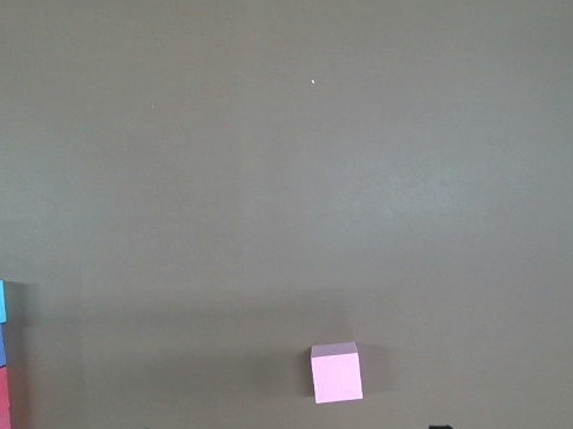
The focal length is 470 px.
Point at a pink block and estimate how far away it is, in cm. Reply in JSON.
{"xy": [334, 360], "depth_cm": 59.4}
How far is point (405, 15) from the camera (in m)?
0.616
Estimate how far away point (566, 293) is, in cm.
63.9
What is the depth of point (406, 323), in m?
0.646
